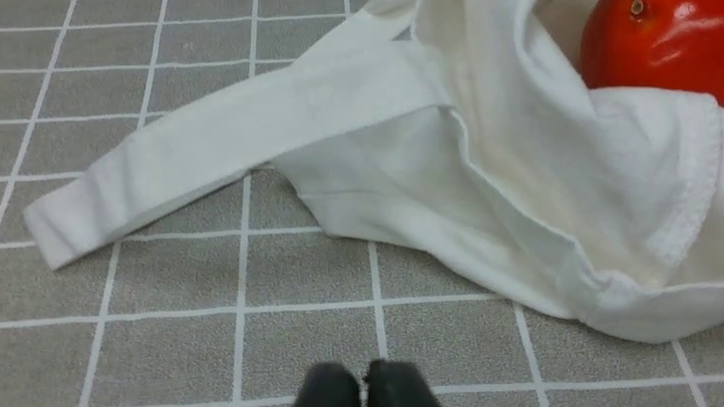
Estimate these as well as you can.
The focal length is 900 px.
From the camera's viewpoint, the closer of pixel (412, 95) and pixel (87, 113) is pixel (412, 95).
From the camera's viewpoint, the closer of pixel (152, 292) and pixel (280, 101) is pixel (280, 101).
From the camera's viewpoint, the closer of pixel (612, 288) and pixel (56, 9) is pixel (612, 288).
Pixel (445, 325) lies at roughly 304 mm from the camera.
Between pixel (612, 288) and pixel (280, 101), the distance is 111 mm.
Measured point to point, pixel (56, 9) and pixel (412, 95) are 262 mm apart.
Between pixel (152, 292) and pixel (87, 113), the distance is 115 mm.
